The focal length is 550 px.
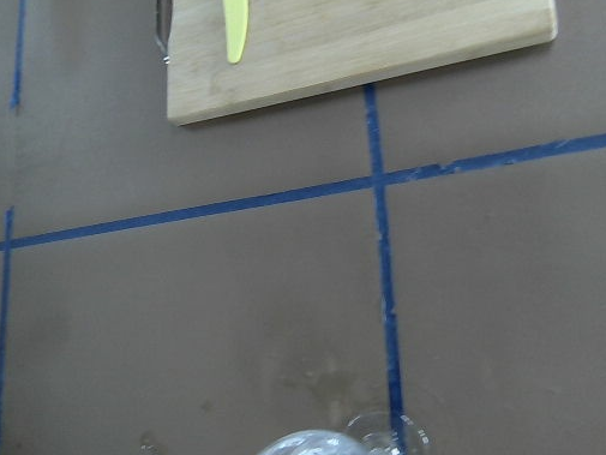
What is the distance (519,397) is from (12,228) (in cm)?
51.6

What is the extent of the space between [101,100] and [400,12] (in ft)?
1.036

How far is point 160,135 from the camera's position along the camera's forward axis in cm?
53.7

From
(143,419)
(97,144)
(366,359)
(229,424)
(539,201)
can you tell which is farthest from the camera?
(97,144)

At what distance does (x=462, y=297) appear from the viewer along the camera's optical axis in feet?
1.325

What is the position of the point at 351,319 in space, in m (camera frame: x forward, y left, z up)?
(0.432, -0.037, -0.072)

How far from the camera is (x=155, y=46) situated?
1.834 feet

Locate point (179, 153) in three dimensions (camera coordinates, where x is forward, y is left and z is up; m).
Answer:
(0.524, 0.117, 0.070)

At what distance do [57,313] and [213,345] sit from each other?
7.08 inches

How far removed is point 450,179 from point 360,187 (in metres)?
0.071

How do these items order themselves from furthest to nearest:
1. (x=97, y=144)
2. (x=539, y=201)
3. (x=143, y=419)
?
1. (x=97, y=144)
2. (x=143, y=419)
3. (x=539, y=201)

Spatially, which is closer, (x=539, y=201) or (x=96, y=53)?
(x=539, y=201)

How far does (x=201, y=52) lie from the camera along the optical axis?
51.4 centimetres

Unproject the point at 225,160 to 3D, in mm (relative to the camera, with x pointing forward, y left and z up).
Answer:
(503, 71, 61)

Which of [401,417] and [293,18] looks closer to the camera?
[401,417]

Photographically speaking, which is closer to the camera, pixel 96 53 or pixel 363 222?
pixel 363 222

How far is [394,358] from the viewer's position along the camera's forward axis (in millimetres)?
414

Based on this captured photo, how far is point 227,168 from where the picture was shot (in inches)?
19.71

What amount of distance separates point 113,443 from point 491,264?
360mm

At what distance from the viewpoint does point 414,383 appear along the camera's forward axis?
40.6 centimetres

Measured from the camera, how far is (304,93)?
0.474 meters

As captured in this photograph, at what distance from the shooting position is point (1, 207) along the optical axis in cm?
60.2

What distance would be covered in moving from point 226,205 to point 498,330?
248 mm
